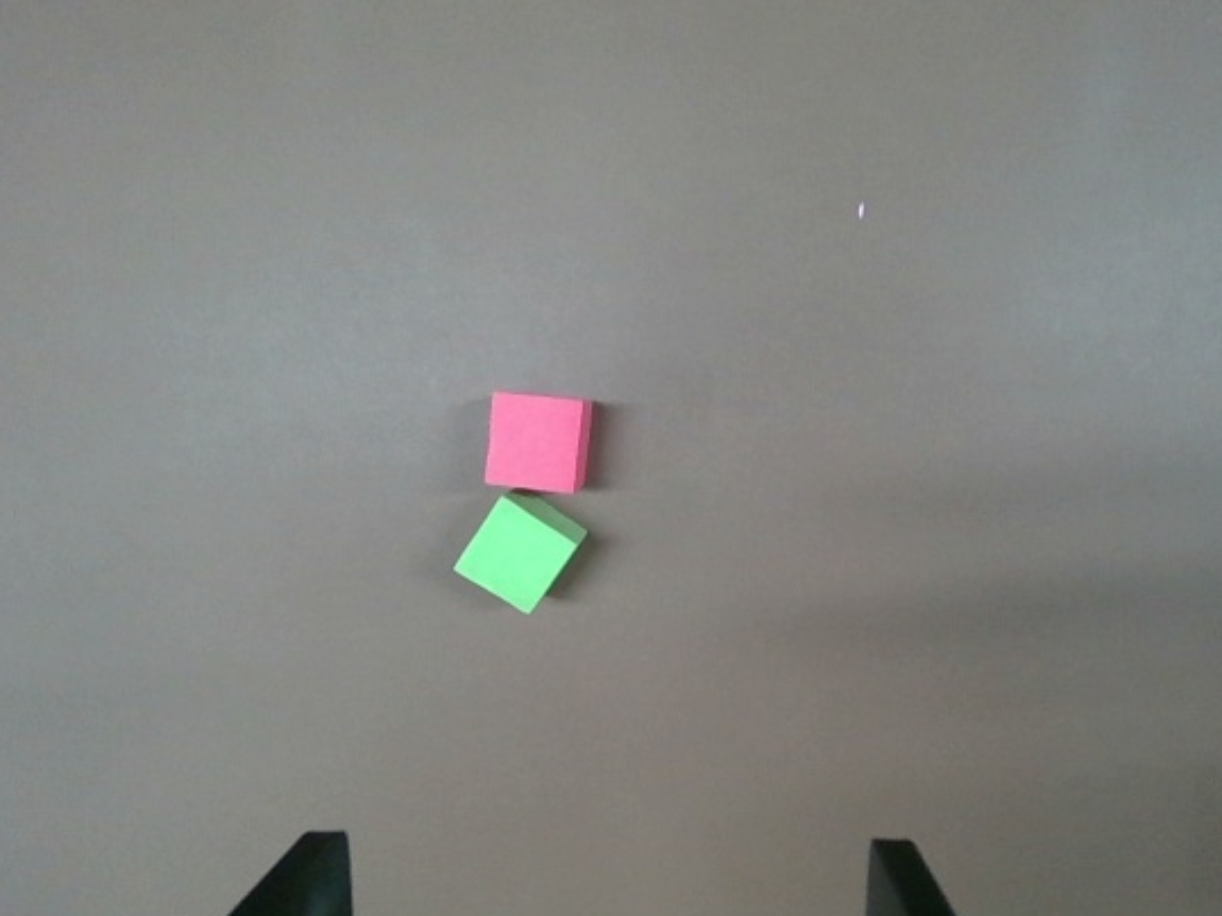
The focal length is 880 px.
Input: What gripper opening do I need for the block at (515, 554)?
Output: around 6.1 cm
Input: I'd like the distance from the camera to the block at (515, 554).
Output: around 58.4 cm
